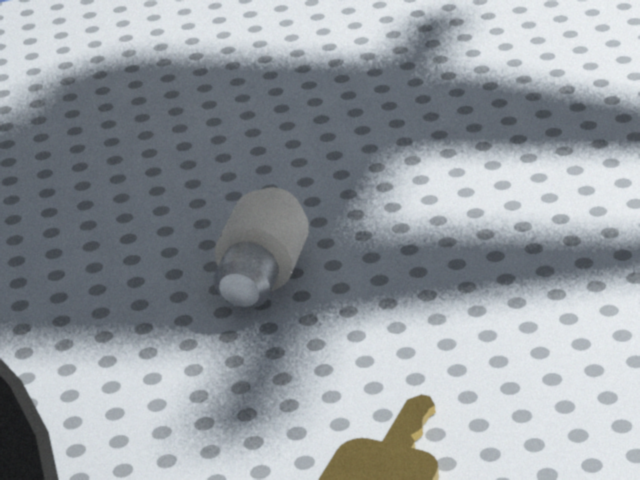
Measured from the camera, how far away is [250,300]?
0.500m

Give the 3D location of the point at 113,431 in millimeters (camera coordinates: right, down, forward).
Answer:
(-54, 50, 474)

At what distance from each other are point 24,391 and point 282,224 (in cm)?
11.2

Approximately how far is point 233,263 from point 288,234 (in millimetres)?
20

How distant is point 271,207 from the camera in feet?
1.675

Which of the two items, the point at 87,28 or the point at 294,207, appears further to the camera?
the point at 87,28

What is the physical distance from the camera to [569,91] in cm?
58.4

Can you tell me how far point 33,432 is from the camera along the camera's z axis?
409 millimetres

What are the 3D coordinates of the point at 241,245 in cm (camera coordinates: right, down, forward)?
(-2.2, 0.2, 50.2)

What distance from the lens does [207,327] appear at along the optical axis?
19.91 inches

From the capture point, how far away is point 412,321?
497mm

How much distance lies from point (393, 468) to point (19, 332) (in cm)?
12.7

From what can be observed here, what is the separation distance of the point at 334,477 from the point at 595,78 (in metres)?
0.201

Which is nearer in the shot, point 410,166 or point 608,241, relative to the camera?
point 608,241

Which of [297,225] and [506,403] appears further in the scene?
[297,225]

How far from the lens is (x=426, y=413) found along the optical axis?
46.1cm

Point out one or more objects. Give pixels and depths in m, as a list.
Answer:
- plug [259,246]: 0.502 m

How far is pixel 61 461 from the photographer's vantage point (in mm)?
467
